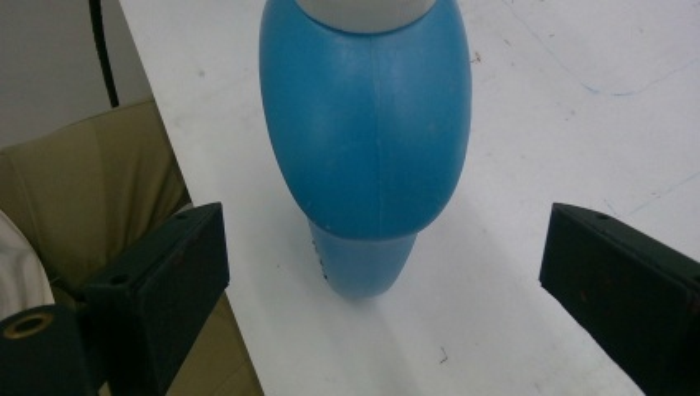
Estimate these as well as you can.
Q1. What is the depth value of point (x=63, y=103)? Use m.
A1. 1.087 m from the camera.

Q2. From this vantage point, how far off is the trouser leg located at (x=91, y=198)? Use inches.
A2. The trouser leg located at (x=91, y=198) sits about 15.7 in away.

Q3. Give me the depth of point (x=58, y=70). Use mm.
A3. 1132 mm, roughly.

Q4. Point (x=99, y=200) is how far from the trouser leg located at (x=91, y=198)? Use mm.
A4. Somewhere around 8 mm.

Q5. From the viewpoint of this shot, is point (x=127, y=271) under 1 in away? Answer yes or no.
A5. no

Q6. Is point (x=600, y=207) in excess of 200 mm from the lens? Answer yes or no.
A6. yes

